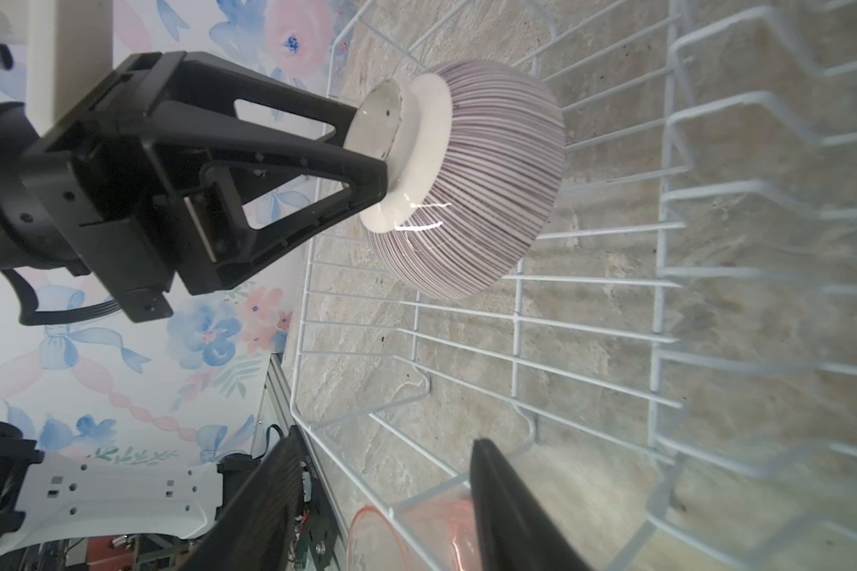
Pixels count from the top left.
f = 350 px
Tool frame: the pink-striped ribbed bowl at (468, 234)'s up/down offset from the tool axis?
=> 3.5 cm up
What's the along-axis gap between the gripper tips and the pink-striped ribbed bowl?
=> 6.1 cm
Align with the pink-striped ribbed bowl: left or right?
=> right
